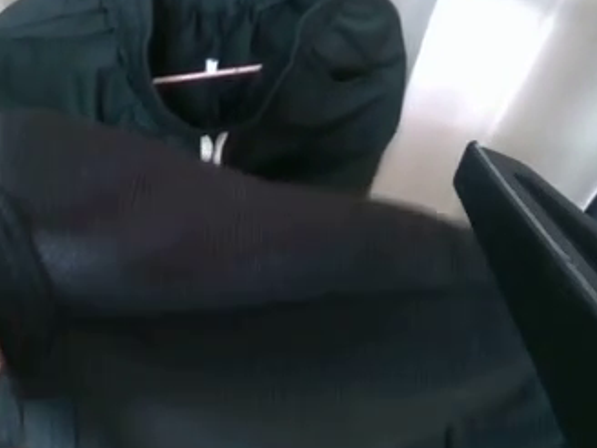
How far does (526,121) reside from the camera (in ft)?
2.012

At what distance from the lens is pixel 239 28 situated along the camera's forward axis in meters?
0.512

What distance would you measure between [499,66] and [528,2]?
0.065 m

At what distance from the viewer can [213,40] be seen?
20.27 inches

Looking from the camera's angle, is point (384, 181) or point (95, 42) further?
point (384, 181)

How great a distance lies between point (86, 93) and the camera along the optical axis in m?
0.453

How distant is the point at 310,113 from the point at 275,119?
0.115 ft

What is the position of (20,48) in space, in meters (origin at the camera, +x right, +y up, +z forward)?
(-0.215, 0.137, 0.425)

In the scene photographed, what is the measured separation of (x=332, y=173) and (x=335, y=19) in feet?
0.577

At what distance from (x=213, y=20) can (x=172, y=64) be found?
0.175 ft

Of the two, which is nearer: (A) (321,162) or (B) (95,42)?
(B) (95,42)

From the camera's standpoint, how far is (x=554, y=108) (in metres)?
0.592

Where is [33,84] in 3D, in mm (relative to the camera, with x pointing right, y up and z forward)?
(-212, 112, 442)

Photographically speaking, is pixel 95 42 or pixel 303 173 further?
pixel 303 173

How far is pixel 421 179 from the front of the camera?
705 mm

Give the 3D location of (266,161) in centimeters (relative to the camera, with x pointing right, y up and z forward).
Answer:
(-3.3, 6.3, 58.8)

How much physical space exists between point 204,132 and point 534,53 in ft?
1.019

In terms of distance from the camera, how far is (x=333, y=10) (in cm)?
50.3

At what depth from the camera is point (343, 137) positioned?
23.79 inches

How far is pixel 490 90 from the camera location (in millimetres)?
604

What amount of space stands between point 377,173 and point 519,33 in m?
0.218
